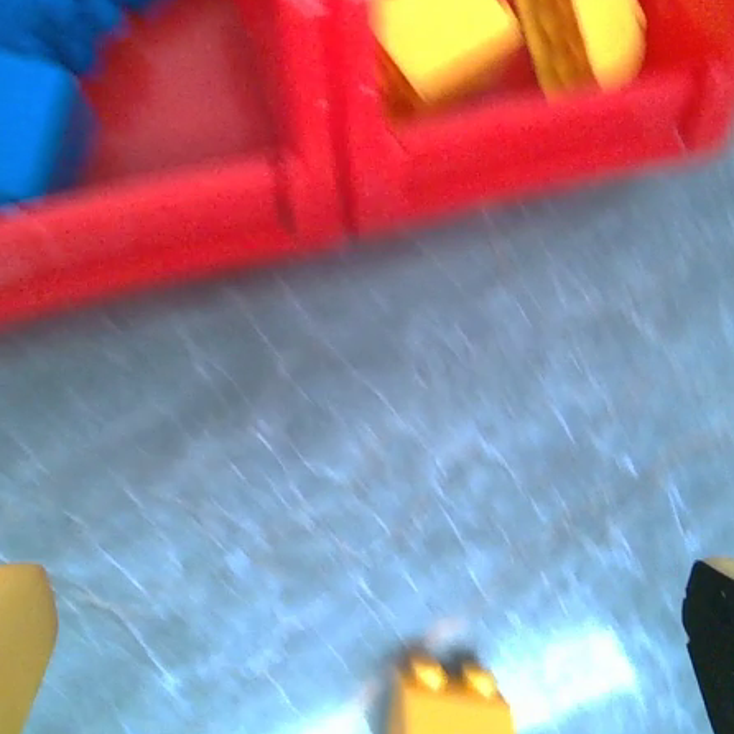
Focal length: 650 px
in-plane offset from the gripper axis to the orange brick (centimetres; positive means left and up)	(-2.5, -9.6)
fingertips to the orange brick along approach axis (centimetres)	5.1
